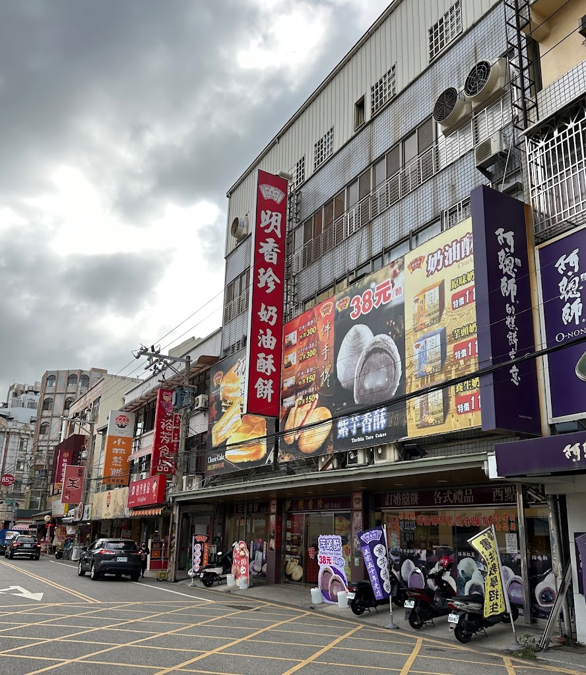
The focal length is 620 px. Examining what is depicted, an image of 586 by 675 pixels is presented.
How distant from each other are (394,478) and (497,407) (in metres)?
4.09

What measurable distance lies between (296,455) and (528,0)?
1479 cm

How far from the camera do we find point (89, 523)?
159 ft

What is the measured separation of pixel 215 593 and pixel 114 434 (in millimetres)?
23588

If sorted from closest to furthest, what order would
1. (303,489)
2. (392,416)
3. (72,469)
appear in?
(392,416), (303,489), (72,469)

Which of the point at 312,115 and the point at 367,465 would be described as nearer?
the point at 367,465

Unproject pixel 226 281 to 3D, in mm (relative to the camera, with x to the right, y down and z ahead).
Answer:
(-3455, -2939, 32250)

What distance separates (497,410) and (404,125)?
1175 cm

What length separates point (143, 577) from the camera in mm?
26859

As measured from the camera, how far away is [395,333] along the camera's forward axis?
17.1 m

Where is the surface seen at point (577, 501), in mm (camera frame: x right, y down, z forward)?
(5546, 3214, 12086)

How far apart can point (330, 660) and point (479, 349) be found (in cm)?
674

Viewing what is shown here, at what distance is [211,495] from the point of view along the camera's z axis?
23.5 metres

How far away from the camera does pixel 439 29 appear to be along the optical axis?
64.4 ft

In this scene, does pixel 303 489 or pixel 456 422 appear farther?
pixel 303 489

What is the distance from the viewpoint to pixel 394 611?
15789 mm

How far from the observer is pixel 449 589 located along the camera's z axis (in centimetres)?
1441

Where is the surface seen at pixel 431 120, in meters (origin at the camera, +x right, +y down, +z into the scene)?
(4.31, -6.75, 19.28)

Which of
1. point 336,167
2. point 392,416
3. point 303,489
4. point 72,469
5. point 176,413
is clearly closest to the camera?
point 392,416

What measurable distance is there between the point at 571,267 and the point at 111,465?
3523 centimetres

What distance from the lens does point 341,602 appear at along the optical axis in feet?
54.5

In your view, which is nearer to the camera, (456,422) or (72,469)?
(456,422)

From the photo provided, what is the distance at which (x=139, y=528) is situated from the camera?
40.1 m
